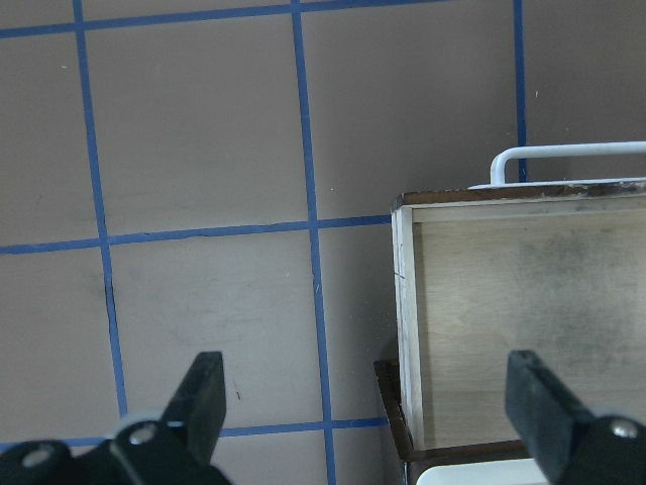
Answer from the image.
Prompt: Tell me whether the jaws would still fall short of the handle seen at (622, 147) once pushed 53cm along their axis. Yes or no?
Response: No.

Prompt: How far is the handle seen at (622, 147) from the tool's pointing line, up or down, in the wrist camera image?
Response: The handle seen at (622, 147) is 6.7cm up.

Prompt: Tell me whether the handle seen at (622, 147) sits left of the fingers. Yes or no?
Response: No.

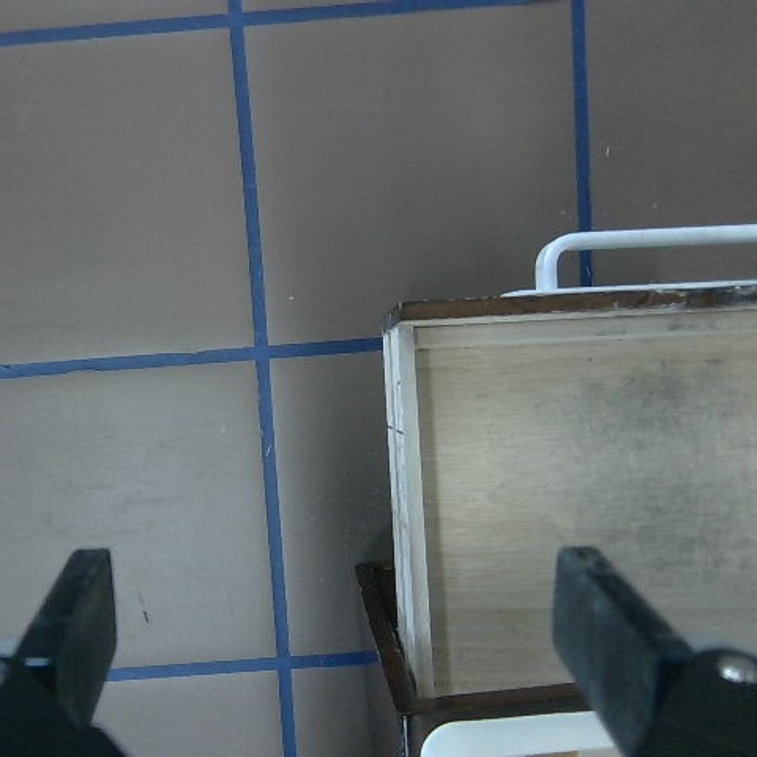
Prompt: Tell me whether the jaws would still fall short of the handle seen at (749, 232) once pushed 15cm along their axis. Yes or no?
Response: Yes.

Prompt: How far is the handle seen at (749, 232) from the tool's pointing line, up or down, in the wrist camera image?
Response: The handle seen at (749, 232) is 6.6cm up.

Prompt: Tell me whether the handle seen at (749, 232) sits left of the fingers. Yes or no?
Response: No.

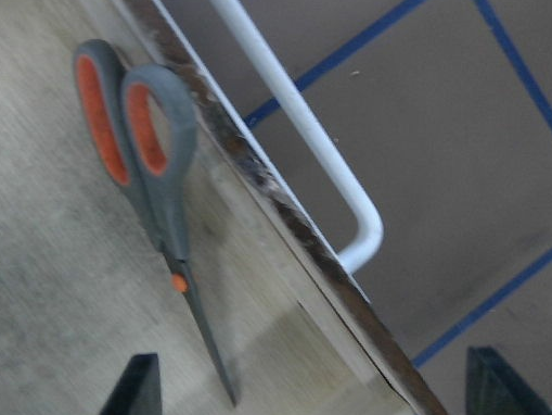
Prompt: Tell me whether the jaws would still fall short of the scissors seen at (148, 175) once pushed 10cm along their axis. Yes or no?
Response: No.

Prompt: How far is the scissors seen at (148, 175) from the tool's pointing line, up or down, in the wrist camera image?
Response: The scissors seen at (148, 175) is 5.3cm up.

Prompt: Tell me whether the scissors seen at (148, 175) sits left of the fingers. Yes or no?
Response: Yes.

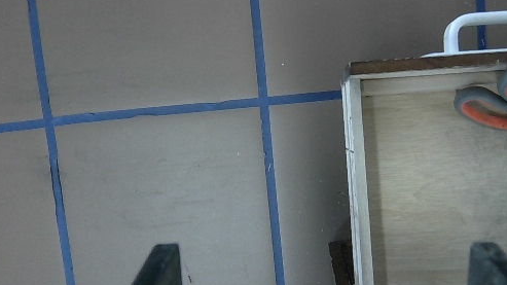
Prompt: How far is the handle seen at (481, 106) from the tool's pointing line, up or down, in the wrist camera image?
Response: The handle seen at (481, 106) is 1.2cm up.

Prompt: Tell me whether the handle seen at (481, 106) sits left of the fingers. Yes or no?
Response: No.

